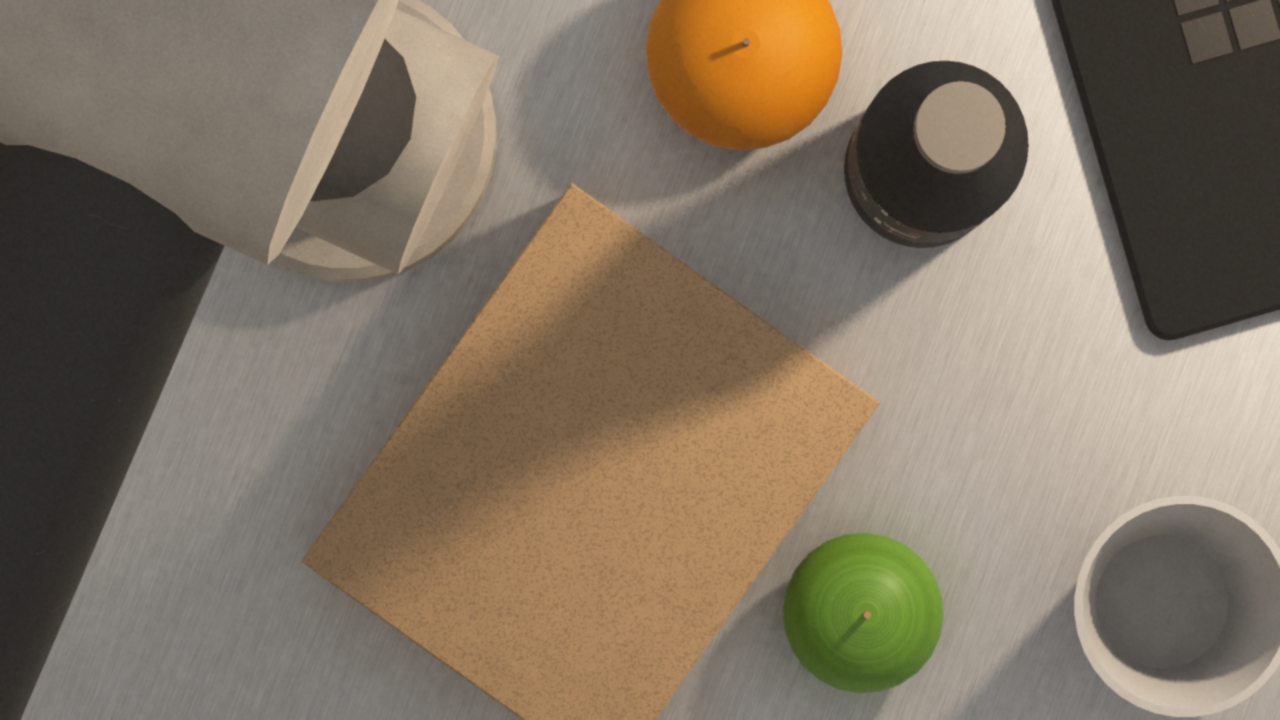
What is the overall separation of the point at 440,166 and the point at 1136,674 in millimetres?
341

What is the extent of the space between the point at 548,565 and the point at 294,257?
0.494 feet

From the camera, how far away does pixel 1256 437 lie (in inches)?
78.04

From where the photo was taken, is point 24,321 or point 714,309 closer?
point 24,321

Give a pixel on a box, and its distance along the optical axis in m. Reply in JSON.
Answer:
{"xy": [590, 476], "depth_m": 1.926}

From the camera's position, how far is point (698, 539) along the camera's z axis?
192.5 centimetres

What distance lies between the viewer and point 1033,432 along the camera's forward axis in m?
1.982

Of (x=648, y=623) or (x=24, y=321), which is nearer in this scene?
(x=24, y=321)

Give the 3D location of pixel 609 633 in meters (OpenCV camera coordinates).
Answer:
(-0.011, 0.101, 1.924)

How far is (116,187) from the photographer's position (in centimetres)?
131.1

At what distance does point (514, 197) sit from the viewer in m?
1.984

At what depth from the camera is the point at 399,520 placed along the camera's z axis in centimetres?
192.5

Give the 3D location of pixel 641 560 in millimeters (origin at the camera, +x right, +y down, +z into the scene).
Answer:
(1, 74, 1925)

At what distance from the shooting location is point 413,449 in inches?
75.81

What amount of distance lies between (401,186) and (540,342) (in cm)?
13.0

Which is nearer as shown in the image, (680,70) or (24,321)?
(24,321)

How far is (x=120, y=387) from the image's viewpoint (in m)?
1.344

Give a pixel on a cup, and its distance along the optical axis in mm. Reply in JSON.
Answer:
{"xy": [1181, 606], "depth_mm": 1976}

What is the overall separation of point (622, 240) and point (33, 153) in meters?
0.628
